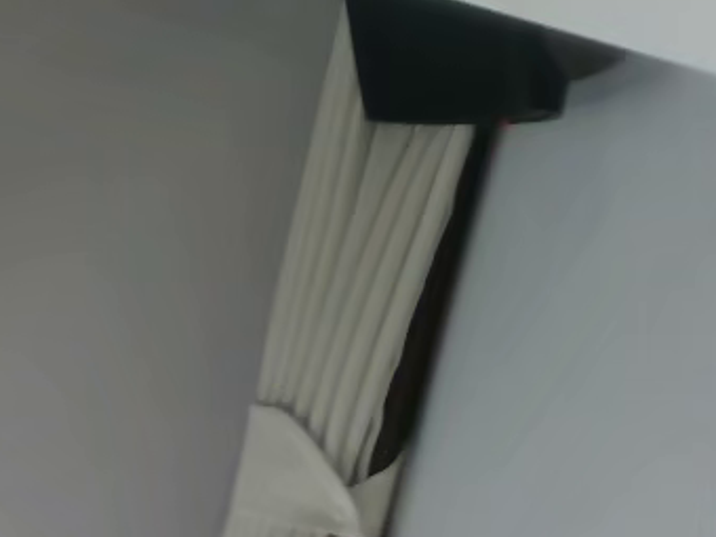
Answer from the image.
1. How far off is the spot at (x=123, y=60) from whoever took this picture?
Roughly 122.7 cm from the viewpoint.
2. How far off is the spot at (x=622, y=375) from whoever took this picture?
Roughly 77.2 cm from the viewpoint.
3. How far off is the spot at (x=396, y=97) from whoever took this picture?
Roughly 109.2 cm from the viewpoint.
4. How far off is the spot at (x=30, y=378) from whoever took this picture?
Roughly 121.7 cm from the viewpoint.
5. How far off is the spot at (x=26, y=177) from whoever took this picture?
Roughly 120.2 cm from the viewpoint.
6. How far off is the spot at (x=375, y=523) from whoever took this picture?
Roughly 110.9 cm from the viewpoint.
